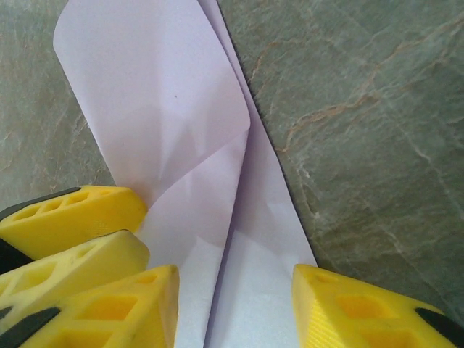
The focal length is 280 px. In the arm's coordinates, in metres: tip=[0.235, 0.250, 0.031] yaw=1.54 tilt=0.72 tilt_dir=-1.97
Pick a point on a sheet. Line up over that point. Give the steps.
Sheet: at (167, 109)
Spot straight below the gripper: (262, 259)
Gap right in the picture ≈ -0.048 m
Gap up in the picture ≈ 0.055 m
Picture right, in the arm's axes = (cos(yaw), sin(yaw)) = (cos(1.54), sin(1.54)) = (0.031, 1.000)
Picture up, in the arm's axes = (-sin(yaw), cos(yaw)) = (-1.000, 0.031)
Move = gap right × picture right + gap up × picture up = -0.048 × (0.031, 1.000) + 0.055 × (-1.000, 0.031) = (-0.056, -0.046) m
Goal = tip + move = (0.235, 0.250) + (-0.056, -0.046) = (0.179, 0.204) m
Distance to move = √((-0.056)² + (-0.046)²) = 0.072 m
Lined up to begin with (within 0.02 m)? 0.072 ≥ 0.02, so no
